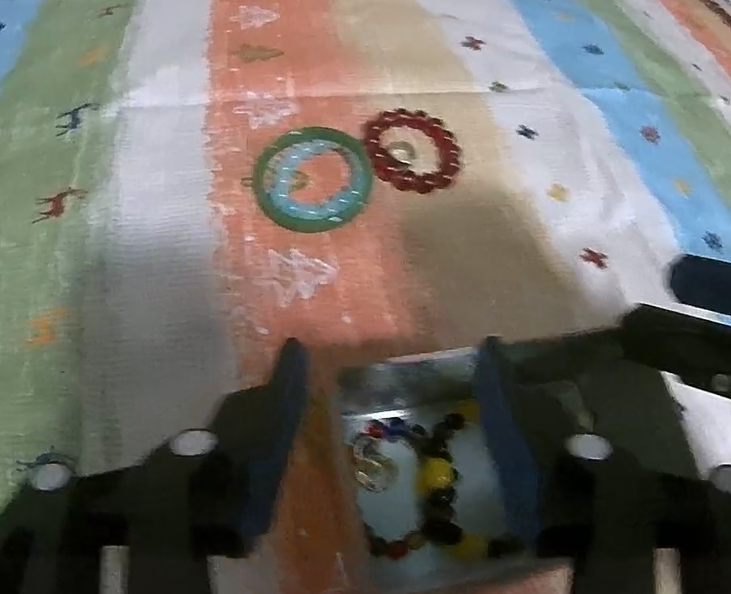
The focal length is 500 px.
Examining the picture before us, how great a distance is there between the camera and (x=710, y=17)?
59.6 centimetres

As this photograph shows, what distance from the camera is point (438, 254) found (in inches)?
11.37

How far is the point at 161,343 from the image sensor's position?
0.237m

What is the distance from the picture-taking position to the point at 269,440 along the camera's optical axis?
0.084 metres

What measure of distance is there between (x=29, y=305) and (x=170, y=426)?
0.110m

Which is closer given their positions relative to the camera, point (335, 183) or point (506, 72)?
point (335, 183)

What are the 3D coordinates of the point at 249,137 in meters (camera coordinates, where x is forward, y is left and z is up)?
(0.315, 0.079, 0.105)

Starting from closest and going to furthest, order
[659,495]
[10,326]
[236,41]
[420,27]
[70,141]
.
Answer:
1. [659,495]
2. [10,326]
3. [70,141]
4. [236,41]
5. [420,27]

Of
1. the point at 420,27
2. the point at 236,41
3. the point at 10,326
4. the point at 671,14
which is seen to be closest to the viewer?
the point at 10,326

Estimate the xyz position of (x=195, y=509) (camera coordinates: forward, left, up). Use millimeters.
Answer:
(67, 25, -32)

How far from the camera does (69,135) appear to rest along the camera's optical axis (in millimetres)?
292

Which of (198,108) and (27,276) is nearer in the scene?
(27,276)

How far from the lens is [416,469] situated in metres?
0.223

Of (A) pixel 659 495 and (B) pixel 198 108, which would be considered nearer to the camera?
(A) pixel 659 495

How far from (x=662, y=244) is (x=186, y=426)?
33.1 centimetres

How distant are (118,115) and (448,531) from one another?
13.05 inches

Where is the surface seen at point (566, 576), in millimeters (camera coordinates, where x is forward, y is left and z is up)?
(202, -95, -141)

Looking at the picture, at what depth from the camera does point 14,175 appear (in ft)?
0.886

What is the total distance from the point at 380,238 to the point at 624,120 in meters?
0.271

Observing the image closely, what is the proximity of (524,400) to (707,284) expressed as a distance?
0.101m

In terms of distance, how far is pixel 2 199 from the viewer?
0.260m

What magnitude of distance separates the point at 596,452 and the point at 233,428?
0.064m

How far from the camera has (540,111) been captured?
367 mm
